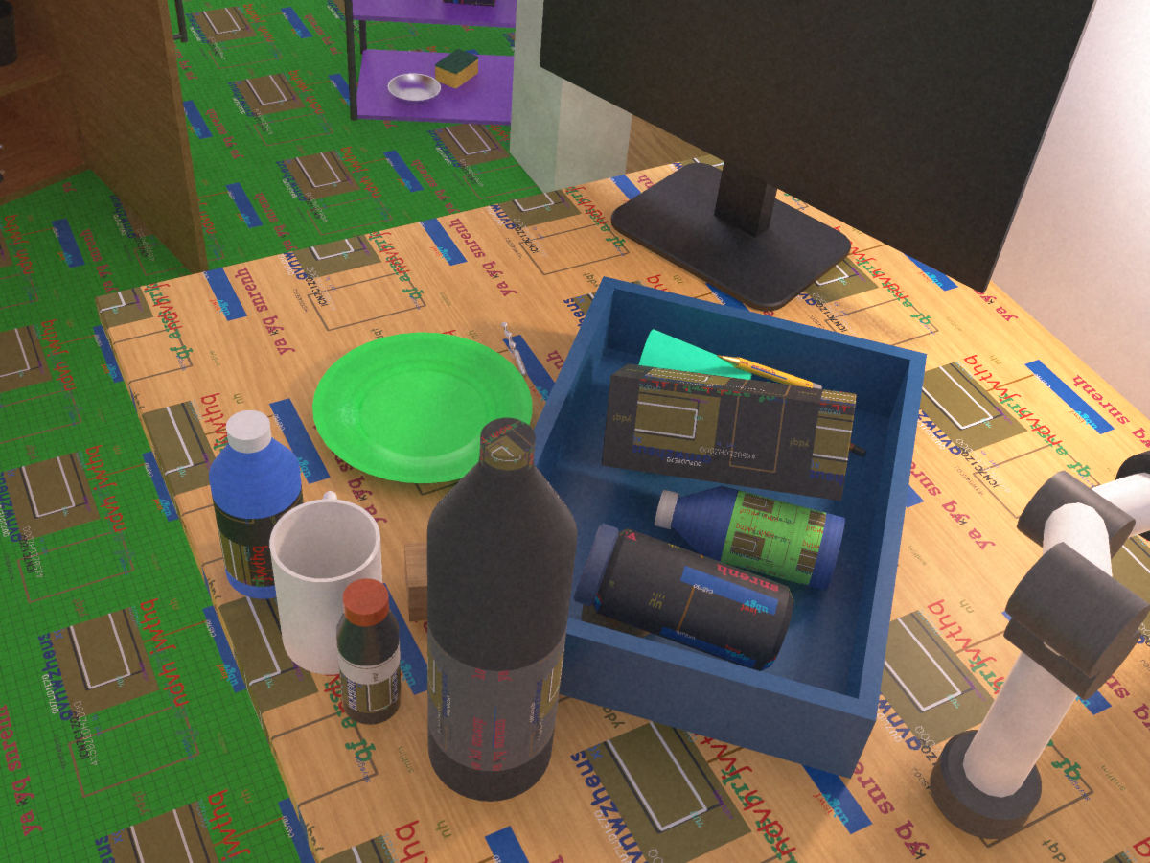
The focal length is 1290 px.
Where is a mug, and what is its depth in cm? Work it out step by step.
Position in the image: (322, 553)
Opposite edges: (276, 590), (382, 575)
Size in the image = √((382 - 276)² + (590 - 575)²) = 107 px
Real size ≈ 7.3 cm
Depth = focal length × real size / size in the image = 1290 × 7.3 / 107 = 88.0 cm
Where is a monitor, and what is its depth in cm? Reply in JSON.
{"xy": [825, 125], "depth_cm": 121.9}
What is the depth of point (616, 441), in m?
1.028
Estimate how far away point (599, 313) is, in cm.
115.1
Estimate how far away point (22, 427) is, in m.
1.960
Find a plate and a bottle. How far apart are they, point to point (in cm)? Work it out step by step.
Plate: pixel (416, 405), depth ≈ 115.1 cm
Bottle: pixel (496, 618), depth ≈ 74.0 cm
Difference across the image ≈ 16.3 cm
Depth difference = 115.1 - 74.0 = 41.1 cm
Distance = √(difference across the image² + depth difference²) = √(16.3² + 41.1²) = 44.2 cm
